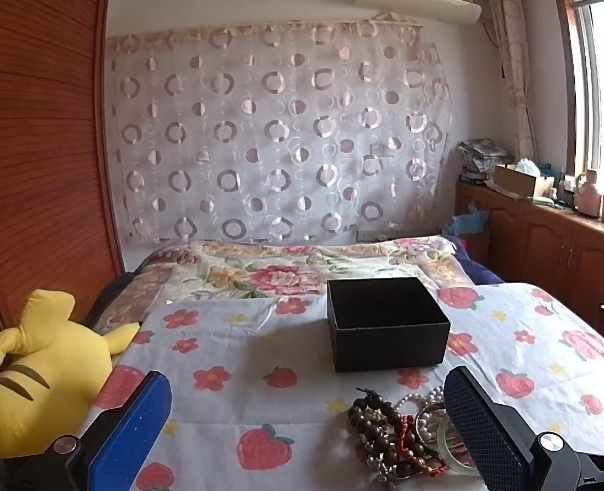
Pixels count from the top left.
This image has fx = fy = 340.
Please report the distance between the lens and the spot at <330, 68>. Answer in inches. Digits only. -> 78.3
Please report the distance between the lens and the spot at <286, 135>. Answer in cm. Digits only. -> 210.4
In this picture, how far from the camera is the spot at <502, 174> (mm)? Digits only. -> 1778
